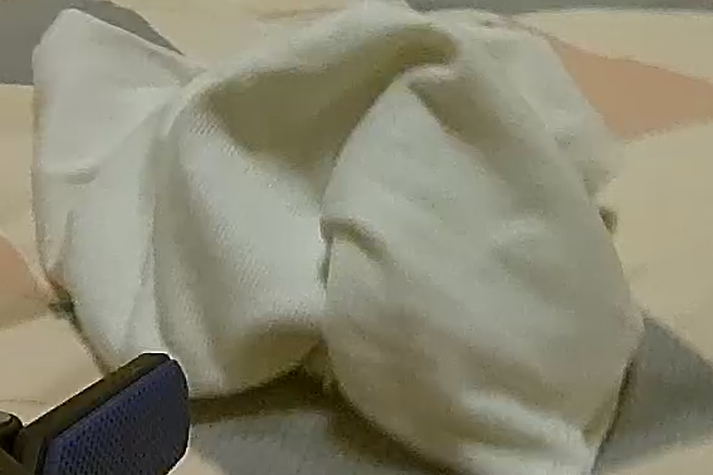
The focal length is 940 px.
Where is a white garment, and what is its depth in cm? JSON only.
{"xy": [371, 200], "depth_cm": 24.0}
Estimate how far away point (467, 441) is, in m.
0.233
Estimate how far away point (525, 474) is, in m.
0.229
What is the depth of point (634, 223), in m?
0.296
